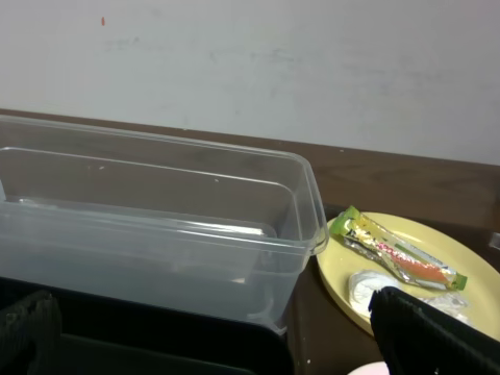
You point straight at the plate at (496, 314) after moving 10 inches right and 6 inches down.
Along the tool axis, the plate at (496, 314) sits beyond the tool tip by 6 inches.
